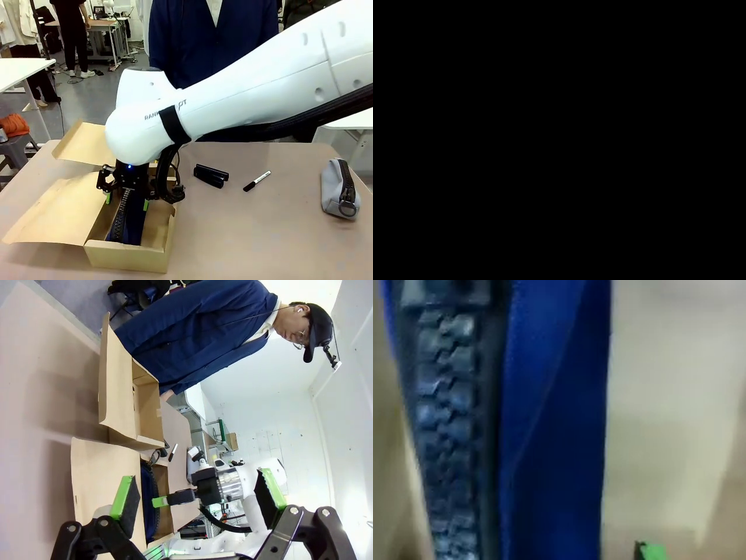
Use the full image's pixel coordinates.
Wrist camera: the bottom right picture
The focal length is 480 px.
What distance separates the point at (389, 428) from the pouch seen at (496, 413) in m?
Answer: 0.111 m
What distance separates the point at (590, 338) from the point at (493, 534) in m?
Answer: 0.088 m
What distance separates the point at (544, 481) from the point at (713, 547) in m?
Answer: 0.124 m
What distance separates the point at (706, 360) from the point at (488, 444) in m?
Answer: 0.119 m
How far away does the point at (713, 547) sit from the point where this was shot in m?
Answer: 0.251 m
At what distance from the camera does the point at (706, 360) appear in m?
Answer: 0.199 m
